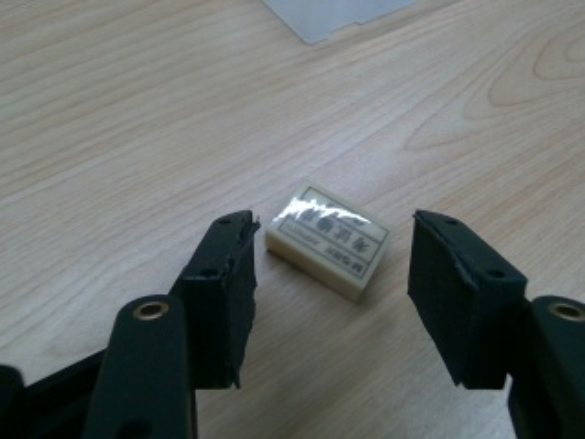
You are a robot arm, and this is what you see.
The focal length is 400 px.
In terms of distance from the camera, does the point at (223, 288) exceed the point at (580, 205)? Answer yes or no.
No.
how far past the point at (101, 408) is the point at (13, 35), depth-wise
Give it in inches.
4.5 in.
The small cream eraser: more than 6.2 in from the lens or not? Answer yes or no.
No.
